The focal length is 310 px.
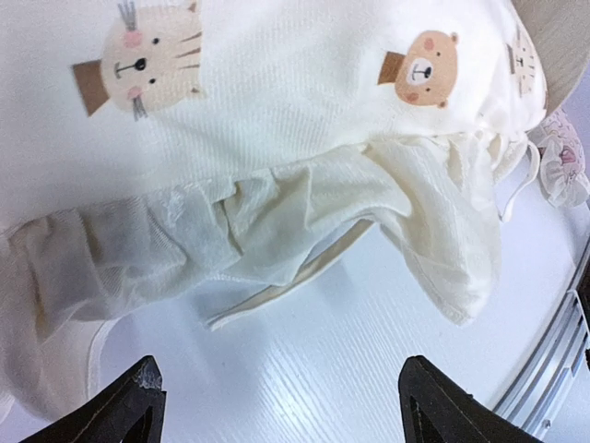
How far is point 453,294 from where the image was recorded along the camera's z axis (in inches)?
4.47

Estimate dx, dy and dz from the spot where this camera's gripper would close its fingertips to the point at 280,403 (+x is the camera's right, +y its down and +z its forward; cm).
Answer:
(-0.4, 6.8, 8.6)

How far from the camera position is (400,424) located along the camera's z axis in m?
0.19

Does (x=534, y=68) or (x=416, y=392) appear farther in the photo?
(x=534, y=68)

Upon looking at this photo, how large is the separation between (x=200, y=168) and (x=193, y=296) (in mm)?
135

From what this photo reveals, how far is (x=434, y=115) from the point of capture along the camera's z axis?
0.09 m

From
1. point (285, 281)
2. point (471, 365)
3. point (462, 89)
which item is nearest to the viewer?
point (462, 89)

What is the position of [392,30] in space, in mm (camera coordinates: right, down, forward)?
(28, -49, 70)

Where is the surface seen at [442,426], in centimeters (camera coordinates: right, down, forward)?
(4.3, 5.8, 6.7)

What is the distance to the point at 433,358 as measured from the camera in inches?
8.61

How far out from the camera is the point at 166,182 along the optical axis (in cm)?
7.5

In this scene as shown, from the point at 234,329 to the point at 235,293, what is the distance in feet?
0.08

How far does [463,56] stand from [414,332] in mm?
205

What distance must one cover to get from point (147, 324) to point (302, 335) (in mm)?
101

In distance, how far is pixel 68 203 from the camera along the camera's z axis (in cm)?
6.7

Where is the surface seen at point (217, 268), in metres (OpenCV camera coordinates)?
(-0.024, 0.017, 0.105)

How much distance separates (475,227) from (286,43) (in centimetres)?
8.8

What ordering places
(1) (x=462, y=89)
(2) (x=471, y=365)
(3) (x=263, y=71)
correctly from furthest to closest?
(2) (x=471, y=365)
(1) (x=462, y=89)
(3) (x=263, y=71)

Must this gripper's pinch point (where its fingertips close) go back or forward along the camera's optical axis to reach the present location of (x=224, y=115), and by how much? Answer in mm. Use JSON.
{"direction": "back", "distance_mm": 23}

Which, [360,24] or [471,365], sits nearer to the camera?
[360,24]

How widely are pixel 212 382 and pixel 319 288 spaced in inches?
3.80

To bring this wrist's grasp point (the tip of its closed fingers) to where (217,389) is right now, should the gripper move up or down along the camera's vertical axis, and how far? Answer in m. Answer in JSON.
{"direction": "down", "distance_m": 0.054}

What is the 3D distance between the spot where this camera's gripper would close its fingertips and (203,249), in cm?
5.0

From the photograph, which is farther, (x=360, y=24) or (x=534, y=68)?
(x=534, y=68)

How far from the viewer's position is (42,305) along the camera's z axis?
7.5 centimetres

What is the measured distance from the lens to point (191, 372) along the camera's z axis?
0.17 metres

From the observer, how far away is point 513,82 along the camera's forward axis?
0.10 m
